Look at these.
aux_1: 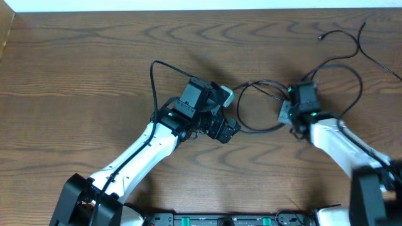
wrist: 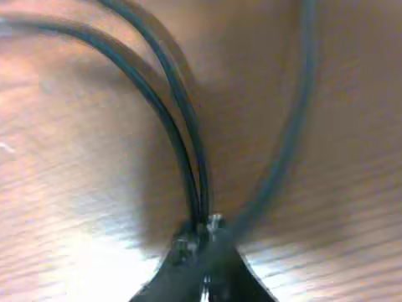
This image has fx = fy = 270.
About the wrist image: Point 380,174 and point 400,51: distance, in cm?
5.5cm.
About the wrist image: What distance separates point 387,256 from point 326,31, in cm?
10.3cm.
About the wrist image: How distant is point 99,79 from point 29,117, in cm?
3.9cm.
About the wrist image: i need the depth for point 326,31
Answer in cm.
12.2cm.
